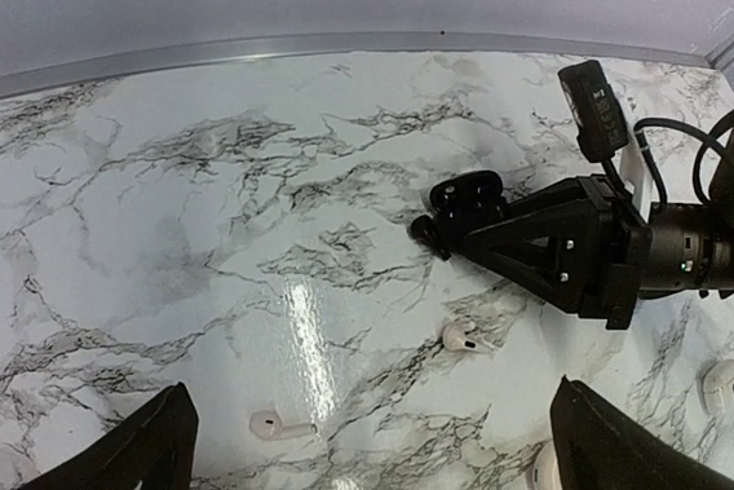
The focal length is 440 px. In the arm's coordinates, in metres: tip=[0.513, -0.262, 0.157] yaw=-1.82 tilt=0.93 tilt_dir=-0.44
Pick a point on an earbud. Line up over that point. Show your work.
Earbud: pixel (265, 424)
Spot straight below the gripper: (310, 405)
Gap right in the picture ≈ -0.025 m
Gap up in the picture ≈ -0.012 m
Picture right, in the arm's axes = (cos(yaw), sin(yaw)) = (cos(-1.82), sin(-1.82)) = (-0.247, -0.969)
Picture up, in the arm's axes = (-sin(yaw), cos(yaw)) = (0.969, -0.247)
Move = gap right × picture right + gap up × picture up = -0.025 × (-0.247, -0.969) + (-0.012) × (0.969, -0.247) = (-0.005, 0.027) m
Target = tip + move = (0.513, -0.262) + (-0.005, 0.027) = (0.508, -0.235) m
Distance to move = √((-0.005)² + 0.027²) = 0.027 m
Lined up already (within 0.02 m)? 0.027 ≥ 0.02, so no
